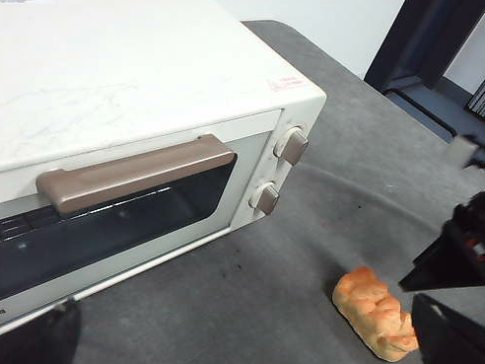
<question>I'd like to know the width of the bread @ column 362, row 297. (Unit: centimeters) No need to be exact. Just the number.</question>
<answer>6</answer>
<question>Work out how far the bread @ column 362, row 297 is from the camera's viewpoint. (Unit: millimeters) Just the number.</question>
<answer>488</answer>
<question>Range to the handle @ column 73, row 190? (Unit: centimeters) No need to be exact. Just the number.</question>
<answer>26</answer>
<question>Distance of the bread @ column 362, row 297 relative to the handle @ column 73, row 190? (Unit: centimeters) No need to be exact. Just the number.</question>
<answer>34</answer>
